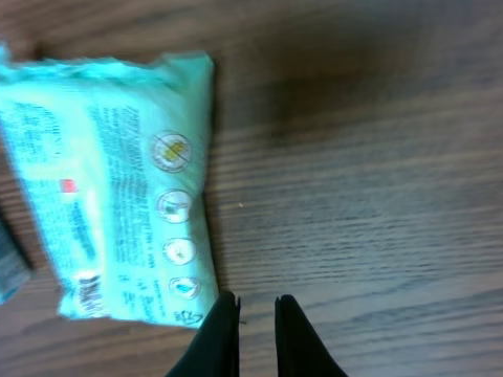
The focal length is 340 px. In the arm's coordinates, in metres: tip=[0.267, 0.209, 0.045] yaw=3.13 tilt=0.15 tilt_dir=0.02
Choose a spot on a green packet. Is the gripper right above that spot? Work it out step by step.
Green packet: pixel (100, 119)
Spot straight below the gripper: (288, 218)
Error right in the image ~ -0.058 m
Error up in the image ~ 0.045 m
Image right, in the arm's axes = (cos(yaw), sin(yaw)) = (cos(3.13), sin(3.13)) = (-1.000, 0.012)
Image up, in the arm's axes = (-sin(yaw), cos(yaw)) = (-0.012, -1.000)
Move = error right * image right + error up * image up = -0.058 * (-1.000, 0.012) + 0.045 * (-0.012, -1.000) = (0.057, -0.046) m
Goal = tip + move = (0.267, 0.209) + (0.057, -0.046) = (0.324, 0.163) m
Length of the move = sqrt(0.057**2 + (-0.046)**2) = 0.073 m
Lined up (within 0.02 m)? 0.073 >= 0.02, so no
